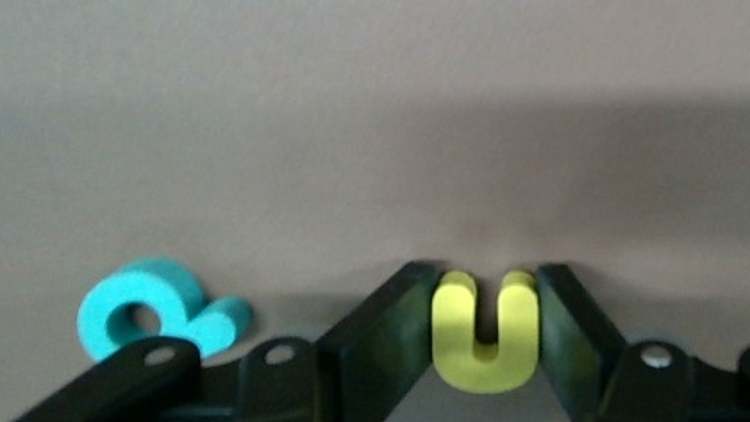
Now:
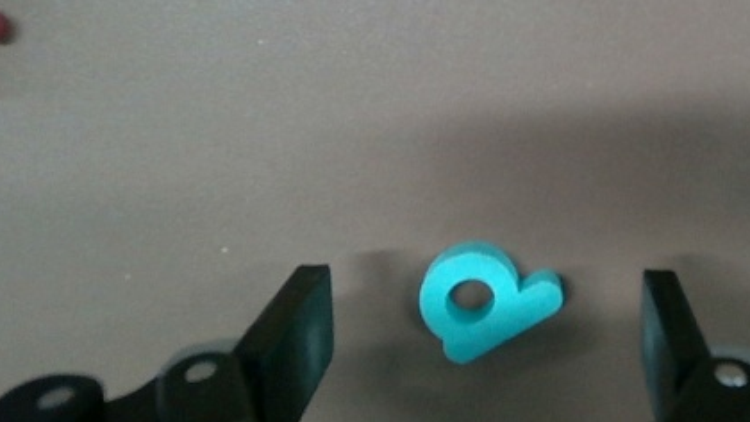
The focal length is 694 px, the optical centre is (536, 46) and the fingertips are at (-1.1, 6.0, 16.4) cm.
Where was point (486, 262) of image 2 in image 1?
[155, 284]
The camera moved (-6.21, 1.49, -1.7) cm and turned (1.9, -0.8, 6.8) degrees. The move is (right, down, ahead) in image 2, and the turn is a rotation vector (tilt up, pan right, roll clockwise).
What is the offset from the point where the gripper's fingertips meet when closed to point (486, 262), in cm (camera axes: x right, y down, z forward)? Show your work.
Match in image 1: (155, 284)
Lens distortion: small
Without the rotation = (155, 284) rotated by (-1.9, 0.8, -6.8) degrees = (195, 352)
Disparity in x = 195 - 486 = -291 px
Pixels from centre = 195 - 536 = -341 px
Depth = (focal length * move right - pixels from centre * move ahead) / disparity = (694 * (-6.21) - (-341) * (-1.7)) / (-291) = (-4309.74 - 579.7) / (-291) = -4889.44 / (-291) = 16.8 cm
Right of the camera = (x - centre x) * depth / focal length = (486 - 536) * 16.8 / 694 = -1.2 cm
Down from the camera = (y - centre y) * depth / focal length = (262 - 46) * 16.8 / 694 = 5.2 cm
Offset = (right, down, depth) - fingertips = (-1.2, 5.2, 16.8) - (-1.1, 6.0, 16.4) = (-0.1, -0.8, 0.4) cm
If I closed now, would that point be between the fingertips? maybe
